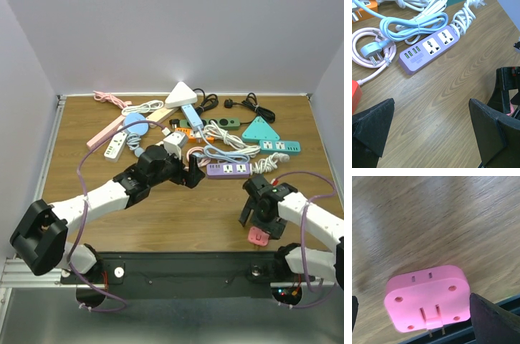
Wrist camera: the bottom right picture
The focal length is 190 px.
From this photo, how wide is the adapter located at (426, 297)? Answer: It measures about 6.4 cm.
